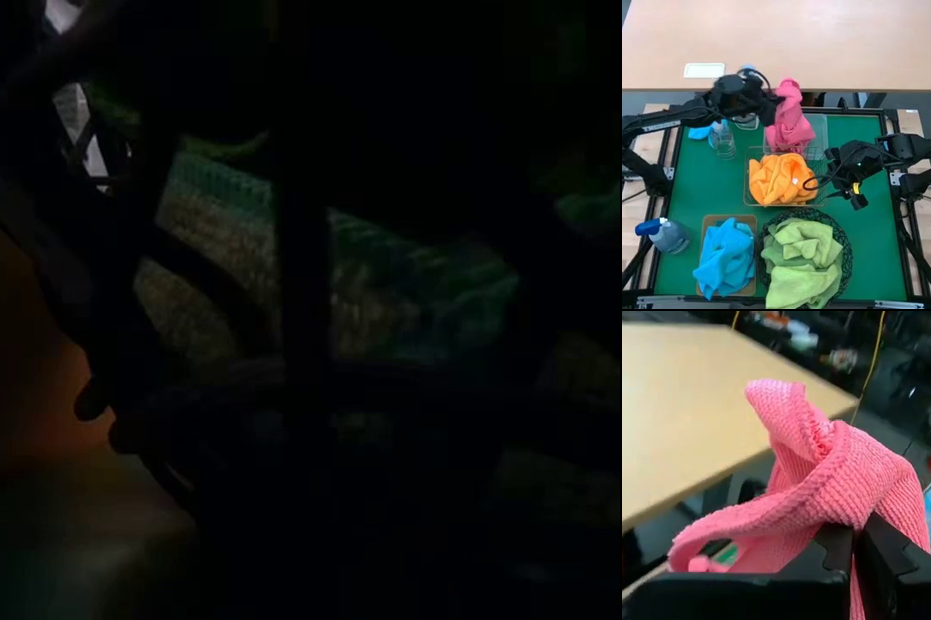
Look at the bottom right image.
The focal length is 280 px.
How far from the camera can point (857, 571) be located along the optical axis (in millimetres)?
85

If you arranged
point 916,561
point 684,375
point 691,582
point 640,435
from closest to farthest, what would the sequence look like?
point 691,582 → point 916,561 → point 640,435 → point 684,375

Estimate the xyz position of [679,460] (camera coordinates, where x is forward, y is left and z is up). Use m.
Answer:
(0.560, 0.180, 0.009)

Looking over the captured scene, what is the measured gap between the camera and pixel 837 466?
0.276 feet

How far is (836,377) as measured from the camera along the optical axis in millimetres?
1861

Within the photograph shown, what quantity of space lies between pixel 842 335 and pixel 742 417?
1.580 meters

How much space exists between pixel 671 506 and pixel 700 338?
0.841 m

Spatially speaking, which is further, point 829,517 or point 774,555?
point 774,555

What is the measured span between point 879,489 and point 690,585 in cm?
6.7

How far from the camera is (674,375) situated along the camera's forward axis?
828mm

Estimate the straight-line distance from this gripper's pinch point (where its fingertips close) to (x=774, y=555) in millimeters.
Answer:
31

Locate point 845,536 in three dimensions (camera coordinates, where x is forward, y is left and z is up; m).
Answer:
(0.073, -0.019, -0.019)

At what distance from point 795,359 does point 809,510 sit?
1.939 metres

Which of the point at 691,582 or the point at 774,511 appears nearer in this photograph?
the point at 691,582

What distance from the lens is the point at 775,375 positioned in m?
1.043

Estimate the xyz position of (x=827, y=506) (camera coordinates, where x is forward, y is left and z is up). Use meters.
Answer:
(0.082, -0.015, -0.012)

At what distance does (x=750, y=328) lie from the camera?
6.531ft

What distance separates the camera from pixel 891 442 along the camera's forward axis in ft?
9.481

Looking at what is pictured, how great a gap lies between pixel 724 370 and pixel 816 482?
0.942 meters

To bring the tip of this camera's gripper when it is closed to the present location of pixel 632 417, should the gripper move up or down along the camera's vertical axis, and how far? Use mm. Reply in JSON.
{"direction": "up", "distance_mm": 119}

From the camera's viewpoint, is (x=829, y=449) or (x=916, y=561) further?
(x=829, y=449)

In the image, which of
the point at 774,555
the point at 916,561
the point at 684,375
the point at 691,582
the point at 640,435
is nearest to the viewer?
the point at 691,582

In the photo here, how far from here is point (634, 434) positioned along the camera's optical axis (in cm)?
58.3

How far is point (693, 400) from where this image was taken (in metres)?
0.748

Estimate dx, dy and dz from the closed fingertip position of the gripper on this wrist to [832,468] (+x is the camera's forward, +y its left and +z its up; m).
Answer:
(-0.023, 0.009, 0.019)

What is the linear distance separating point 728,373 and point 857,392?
1.459 metres

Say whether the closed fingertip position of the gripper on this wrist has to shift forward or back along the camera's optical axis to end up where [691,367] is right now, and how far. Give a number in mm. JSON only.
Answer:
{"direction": "forward", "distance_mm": 789}
